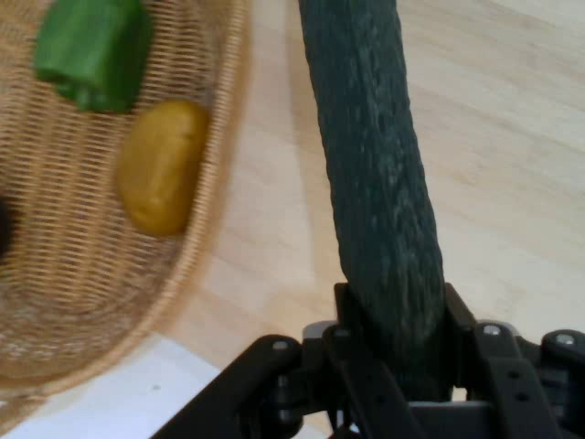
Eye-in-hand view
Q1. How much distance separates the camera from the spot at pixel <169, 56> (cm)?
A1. It's about 41.6 centimeters away.

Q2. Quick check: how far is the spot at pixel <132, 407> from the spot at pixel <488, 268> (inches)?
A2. Straight line: 10.2 inches.

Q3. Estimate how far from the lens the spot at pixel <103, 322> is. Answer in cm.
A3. About 39.8 centimeters from the camera.

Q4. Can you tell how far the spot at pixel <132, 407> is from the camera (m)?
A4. Estimated at 0.388 meters.

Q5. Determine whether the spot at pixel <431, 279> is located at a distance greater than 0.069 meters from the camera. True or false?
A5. True

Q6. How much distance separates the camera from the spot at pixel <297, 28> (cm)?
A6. Somewhere near 40.1 centimeters.

